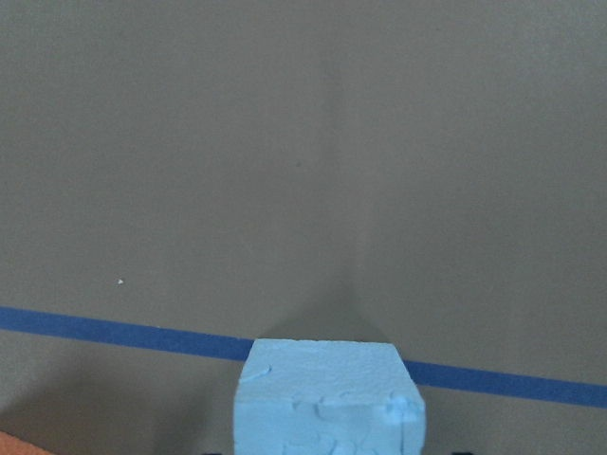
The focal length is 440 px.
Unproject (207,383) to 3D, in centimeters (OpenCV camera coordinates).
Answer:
(-4.1, 6.6, 18.8)

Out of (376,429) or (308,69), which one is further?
(308,69)

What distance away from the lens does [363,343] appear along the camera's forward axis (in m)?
0.183

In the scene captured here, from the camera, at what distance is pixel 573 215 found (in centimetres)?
18.2

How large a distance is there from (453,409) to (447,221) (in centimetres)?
8.0

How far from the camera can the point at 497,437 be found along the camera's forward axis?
0.188 metres

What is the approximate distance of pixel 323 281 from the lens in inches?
7.27

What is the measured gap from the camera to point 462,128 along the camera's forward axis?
0.180 metres

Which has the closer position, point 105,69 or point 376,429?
point 376,429

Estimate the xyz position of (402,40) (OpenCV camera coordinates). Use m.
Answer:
(0.040, -0.077, 0.178)

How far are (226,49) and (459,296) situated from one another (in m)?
0.140

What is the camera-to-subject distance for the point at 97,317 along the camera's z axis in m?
0.186

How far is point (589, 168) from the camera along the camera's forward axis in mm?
181

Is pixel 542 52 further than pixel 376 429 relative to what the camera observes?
Yes

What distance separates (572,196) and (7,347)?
0.247 m

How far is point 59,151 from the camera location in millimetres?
182

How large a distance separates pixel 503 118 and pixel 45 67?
0.188 meters

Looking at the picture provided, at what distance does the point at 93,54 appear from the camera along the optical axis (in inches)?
7.06

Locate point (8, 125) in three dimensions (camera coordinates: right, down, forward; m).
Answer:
(-0.122, -0.043, 0.182)

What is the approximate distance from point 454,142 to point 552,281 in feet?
0.234

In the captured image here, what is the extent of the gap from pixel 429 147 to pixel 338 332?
0.281 ft
